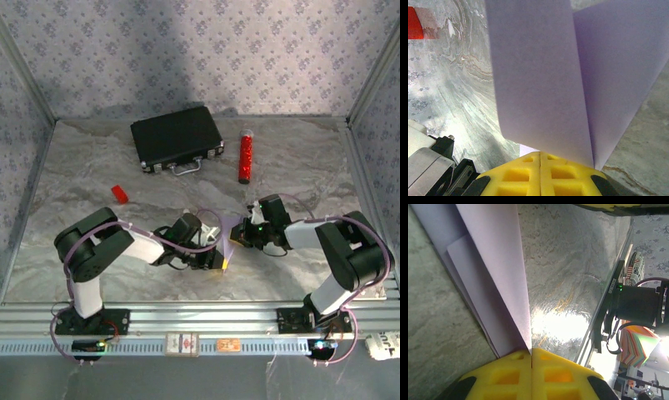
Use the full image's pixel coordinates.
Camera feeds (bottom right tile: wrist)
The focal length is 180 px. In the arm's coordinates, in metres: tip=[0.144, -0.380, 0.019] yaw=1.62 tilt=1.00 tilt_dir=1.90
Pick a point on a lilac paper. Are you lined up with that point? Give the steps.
Lilac paper: at (494, 252)
Going straight down, the gripper lands at: (517, 353)
Error right in the image ~ -0.019 m
Error up in the image ~ 0.055 m
Image right, in the arm's axes = (cos(yaw), sin(yaw)) = (cos(1.62), sin(1.62)) = (-0.049, 0.999)
Image up, in the arm's axes = (-sin(yaw), cos(yaw)) = (-0.999, -0.049)
Move = error right * image right + error up * image up = -0.019 * (-0.049, 0.999) + 0.055 * (-0.999, -0.049) = (-0.054, -0.022) m
Target = tip + move = (0.144, -0.380) + (-0.054, -0.022) = (0.090, -0.402) m
Distance to move = sqrt((-0.054)**2 + (-0.022)**2) = 0.058 m
Lined up (within 0.02 m)? 0.058 >= 0.02, so no
